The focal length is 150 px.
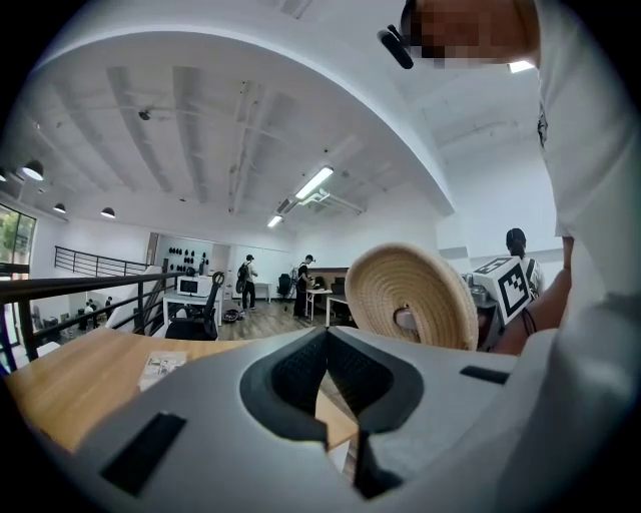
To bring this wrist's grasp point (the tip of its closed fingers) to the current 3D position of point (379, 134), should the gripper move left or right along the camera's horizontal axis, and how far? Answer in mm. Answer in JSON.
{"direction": "right", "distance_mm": 369}

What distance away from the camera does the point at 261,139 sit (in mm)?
2205

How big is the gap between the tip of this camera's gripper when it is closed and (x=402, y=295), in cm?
9.0

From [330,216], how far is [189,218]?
5191 millimetres

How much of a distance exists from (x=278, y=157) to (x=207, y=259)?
494.7 cm

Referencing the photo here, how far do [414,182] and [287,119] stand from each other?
81.31 inches

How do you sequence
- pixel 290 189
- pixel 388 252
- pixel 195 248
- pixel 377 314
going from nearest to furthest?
1. pixel 388 252
2. pixel 377 314
3. pixel 290 189
4. pixel 195 248

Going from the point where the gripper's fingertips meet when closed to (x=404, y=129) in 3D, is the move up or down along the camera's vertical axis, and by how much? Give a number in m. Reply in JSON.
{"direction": "up", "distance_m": 1.065}

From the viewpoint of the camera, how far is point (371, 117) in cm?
71.1

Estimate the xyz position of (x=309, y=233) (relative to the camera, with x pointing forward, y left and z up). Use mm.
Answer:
(5542, 494, 745)

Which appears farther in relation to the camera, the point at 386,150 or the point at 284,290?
the point at 284,290

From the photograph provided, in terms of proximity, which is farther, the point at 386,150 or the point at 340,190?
the point at 340,190

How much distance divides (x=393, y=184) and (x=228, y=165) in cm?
376.4

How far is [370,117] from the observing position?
0.711m

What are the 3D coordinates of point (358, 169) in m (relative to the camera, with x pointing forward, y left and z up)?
(2.662, -0.670, 1.629)

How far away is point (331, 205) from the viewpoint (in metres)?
3.369

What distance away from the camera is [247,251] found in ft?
18.004

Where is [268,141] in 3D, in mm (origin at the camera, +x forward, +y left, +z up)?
(2270, 980, 2027)

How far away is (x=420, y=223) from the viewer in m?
2.386

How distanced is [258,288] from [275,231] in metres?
2.309

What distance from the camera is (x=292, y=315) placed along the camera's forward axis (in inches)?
156.66

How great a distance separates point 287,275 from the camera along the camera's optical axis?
5989 millimetres

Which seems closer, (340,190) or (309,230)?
(340,190)

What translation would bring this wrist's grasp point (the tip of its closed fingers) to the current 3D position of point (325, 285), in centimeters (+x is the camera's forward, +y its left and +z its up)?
(453.2, -4.5, -91.7)

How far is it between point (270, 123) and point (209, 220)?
464.8cm

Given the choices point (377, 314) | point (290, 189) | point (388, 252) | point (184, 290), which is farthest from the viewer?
point (290, 189)

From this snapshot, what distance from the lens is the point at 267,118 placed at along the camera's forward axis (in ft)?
5.944
